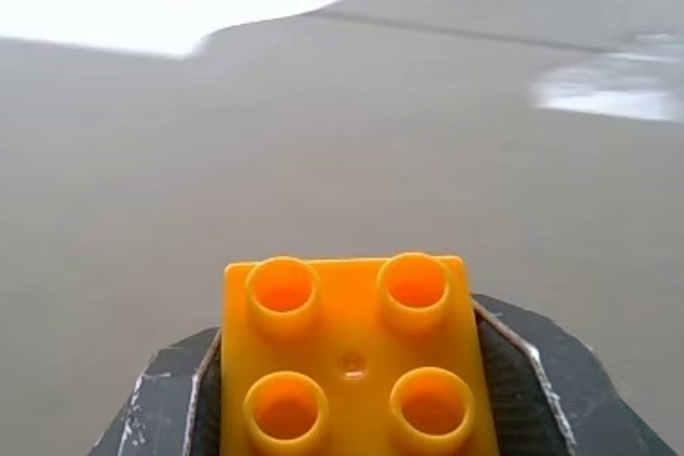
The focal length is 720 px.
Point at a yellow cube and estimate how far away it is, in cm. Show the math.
Location: (361, 413)
Endpoints: (224, 417), (491, 409)
Span in the image = √((491 - 224)² + (417 - 409)²) = 267 px
Physical span ≈ 3.1 cm
Distance from the camera = focal length · physical span / span in the image = 720 · 3.1 / 267 = 8.4 cm
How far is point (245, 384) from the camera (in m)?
0.085
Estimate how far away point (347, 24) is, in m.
0.255
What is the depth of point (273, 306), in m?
0.090
